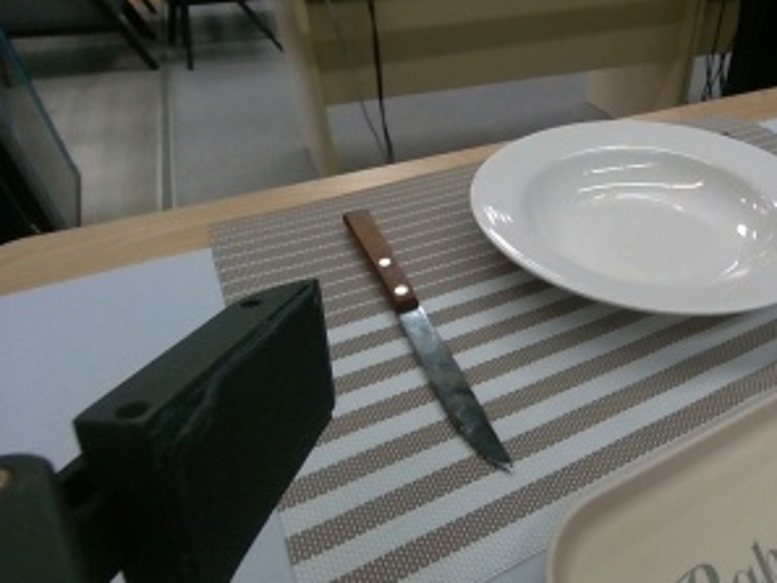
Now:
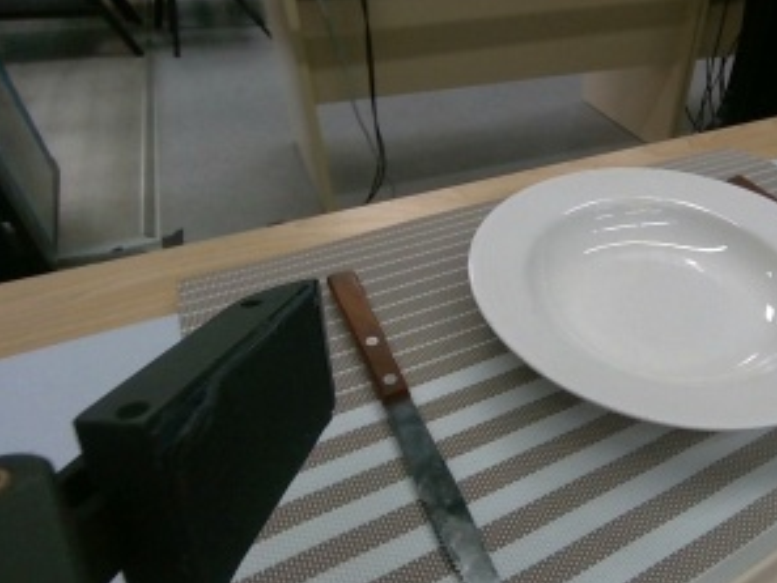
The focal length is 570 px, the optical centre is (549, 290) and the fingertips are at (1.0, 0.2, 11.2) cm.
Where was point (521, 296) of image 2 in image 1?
[520, 221]
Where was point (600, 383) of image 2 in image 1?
[592, 283]
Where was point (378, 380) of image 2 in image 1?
[390, 293]
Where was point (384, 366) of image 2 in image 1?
[396, 280]
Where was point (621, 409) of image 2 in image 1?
[609, 300]
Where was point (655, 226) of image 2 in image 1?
[639, 168]
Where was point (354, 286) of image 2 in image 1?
[368, 223]
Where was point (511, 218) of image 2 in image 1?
[508, 162]
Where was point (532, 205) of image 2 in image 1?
[526, 152]
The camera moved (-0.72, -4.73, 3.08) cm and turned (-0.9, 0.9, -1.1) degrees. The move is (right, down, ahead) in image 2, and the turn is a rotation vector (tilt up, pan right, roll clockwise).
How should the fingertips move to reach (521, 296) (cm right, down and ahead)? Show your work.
In image 1: (520, 221)
Lens distortion: small
Without the rotation = (520, 221) rotated by (0.9, -0.9, 1.1) degrees = (512, 211)
Shift in y = 211 − 296 = -85 px
Pixels from centre = 211 − 290 = -79 px
Depth = (focal length × move down − pixels from centre × move ahead) / shift = (570 × (-4.73) − (-79) × 3.08) / (-85) = (-2696.1 − (-243.32)) / (-85) = -2452.78 / (-85) = 28.9 cm
Right of the camera = (x − centre x) × depth / focal length = (521 − 549) × 28.9 / 570 = -1.4 cm
Down from the camera = (y − centre y) × depth / focal length = (296 − 290) × 28.9 / 570 = 0.3 cm
Offset = (right, down, depth) − fingertips = (-1.4, 0.3, 28.9) − (1.0, 0.2, 11.2) = (-2.4, 0.1, 17.7) cm
If I closed now, would that point be between the fingertips? no
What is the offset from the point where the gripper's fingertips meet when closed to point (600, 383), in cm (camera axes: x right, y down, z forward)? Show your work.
In image 1: (592, 283)
Lens distortion: small
Without the rotation = (592, 283) rotated by (0.9, -0.9, 1.1) degrees = (583, 275)
Shift in y = 275 − 383 = -108 px
Pixels from centre = 275 − 290 = -15 px
Depth = (focal length × move down − pixels from centre × move ahead) / shift = (570 × (-4.73) − (-15) × 3.08) / (-108) = (-2696.1 − (-46.2)) / (-108) = -2649.9 / (-108) = 24.5 cm
Right of the camera = (x − centre x) × depth / focal length = (600 − 549) × 24.5 / 570 = 2.2 cm
Down from the camera = (y − centre y) × depth / focal length = (383 − 290) × 24.5 / 570 = 4.0 cm
Offset = (right, down, depth) − fingertips = (2.2, 4.0, 24.5) − (1.0, 0.2, 11.2) = (1.2, 3.8, 13.3) cm
If I closed now, would that point be between the fingertips? no
